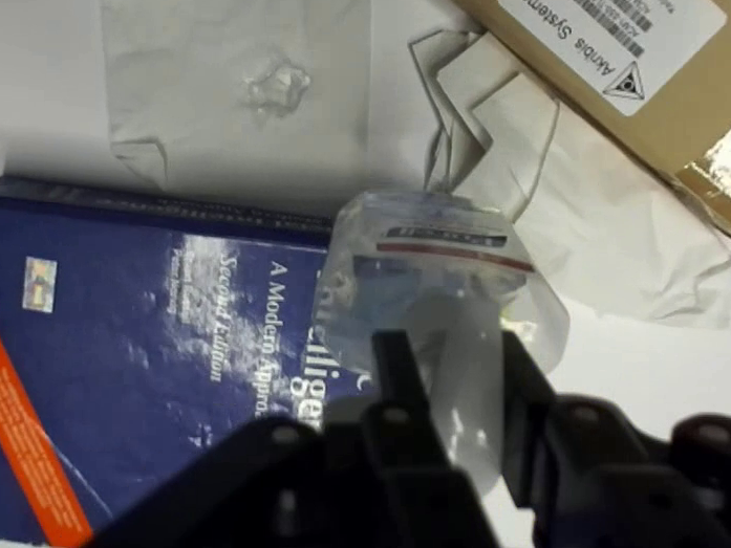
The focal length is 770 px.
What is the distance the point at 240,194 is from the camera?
1.202ft

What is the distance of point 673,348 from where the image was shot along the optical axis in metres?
0.411

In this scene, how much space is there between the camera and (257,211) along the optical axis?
361mm

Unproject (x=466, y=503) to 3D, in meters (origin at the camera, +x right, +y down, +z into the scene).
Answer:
(0.013, 0.029, 0.098)

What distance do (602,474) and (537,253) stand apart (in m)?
0.270

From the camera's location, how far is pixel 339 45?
35.1cm

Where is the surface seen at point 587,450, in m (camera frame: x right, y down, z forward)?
(0.034, 0.027, 0.120)

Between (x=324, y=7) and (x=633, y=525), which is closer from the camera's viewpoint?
(x=633, y=525)

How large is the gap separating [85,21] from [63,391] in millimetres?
168

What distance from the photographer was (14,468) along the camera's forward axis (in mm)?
356

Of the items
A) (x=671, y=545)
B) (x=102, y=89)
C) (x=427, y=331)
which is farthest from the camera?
(x=102, y=89)

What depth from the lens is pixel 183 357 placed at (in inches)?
13.64

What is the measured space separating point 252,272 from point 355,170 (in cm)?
7.4

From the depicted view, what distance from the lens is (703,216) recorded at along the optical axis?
14.81 inches

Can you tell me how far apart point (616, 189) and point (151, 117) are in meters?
0.216

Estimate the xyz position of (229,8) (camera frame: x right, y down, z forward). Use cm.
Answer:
(-6.1, -11.8, 34.1)

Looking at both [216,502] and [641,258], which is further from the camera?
[641,258]

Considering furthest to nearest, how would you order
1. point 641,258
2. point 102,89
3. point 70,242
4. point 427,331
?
point 641,258 → point 102,89 → point 70,242 → point 427,331

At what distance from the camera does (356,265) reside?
0.196 metres

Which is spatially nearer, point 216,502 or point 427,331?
point 216,502

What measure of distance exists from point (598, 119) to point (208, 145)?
17.4 centimetres

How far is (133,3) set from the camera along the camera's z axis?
33.6 centimetres

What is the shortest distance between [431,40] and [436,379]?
232 millimetres
